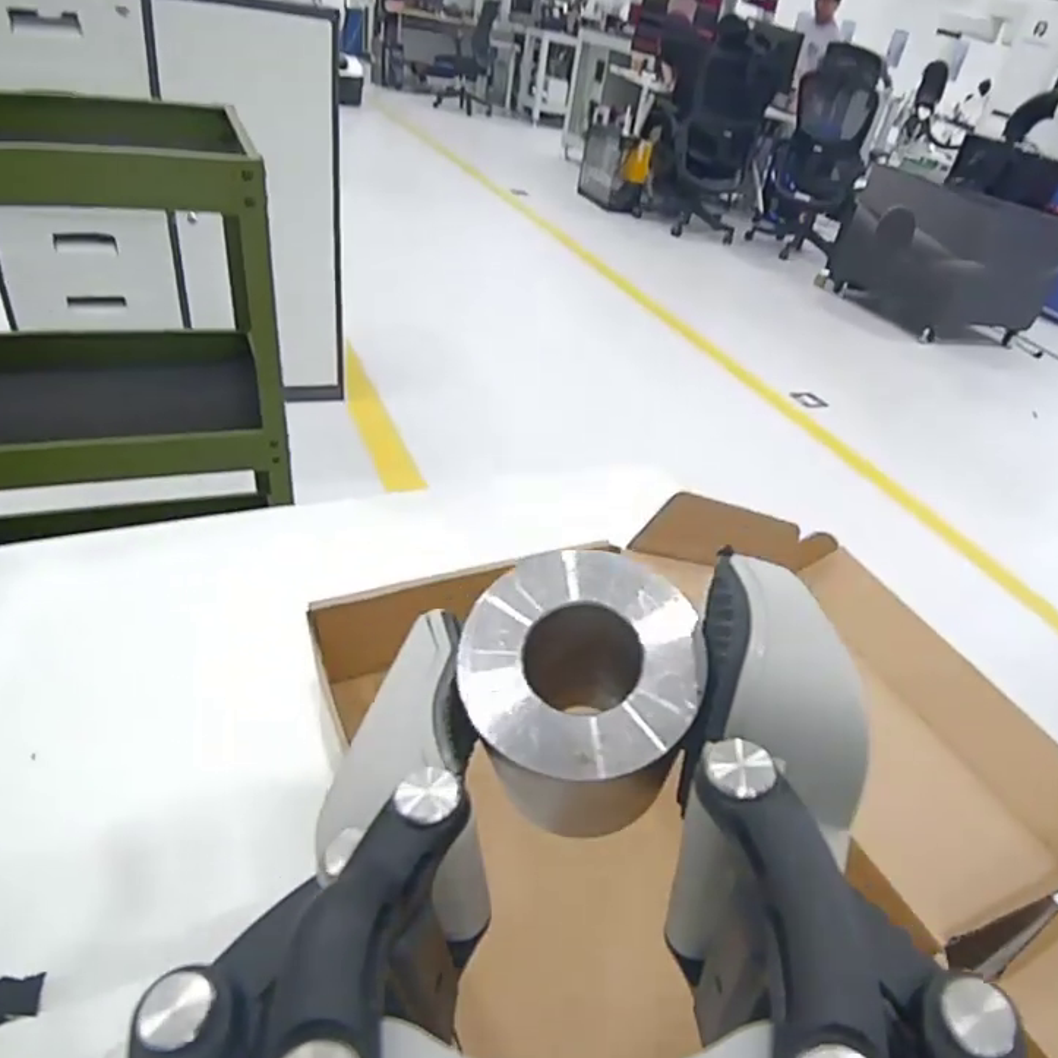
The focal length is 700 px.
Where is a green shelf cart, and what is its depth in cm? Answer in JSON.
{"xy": [69, 416], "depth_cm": 93.3}
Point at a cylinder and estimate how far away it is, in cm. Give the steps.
Location: (583, 651)
Endpoints: (463, 630), (682, 740)
Apparent size = √((682 - 463)² + (740 - 630)²) = 245 px
True size ≈ 3.8 cm
Distance from the camera = focal length · true size / apparent size = 700 · 3.8 / 245 = 10.9 cm
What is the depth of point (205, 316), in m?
1.719
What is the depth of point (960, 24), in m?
3.210
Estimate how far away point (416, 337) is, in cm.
229.5
